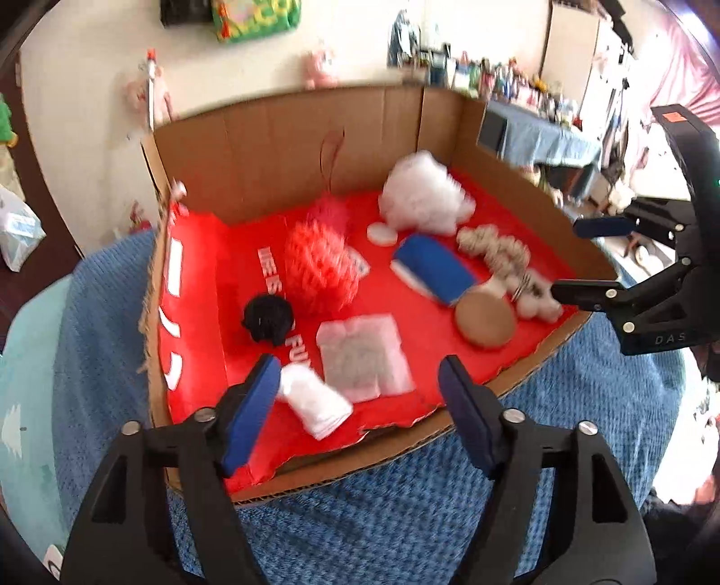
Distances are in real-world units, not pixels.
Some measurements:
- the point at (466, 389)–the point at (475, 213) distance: 28.9 cm.
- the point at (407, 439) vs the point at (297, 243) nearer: The point at (407, 439).
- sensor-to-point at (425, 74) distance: 102.6 cm.
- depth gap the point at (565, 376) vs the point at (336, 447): 5.0 cm.
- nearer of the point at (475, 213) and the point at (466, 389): The point at (466, 389).
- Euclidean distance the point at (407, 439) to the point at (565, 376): 16.5 cm.
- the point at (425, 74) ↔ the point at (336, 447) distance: 146.9 cm.
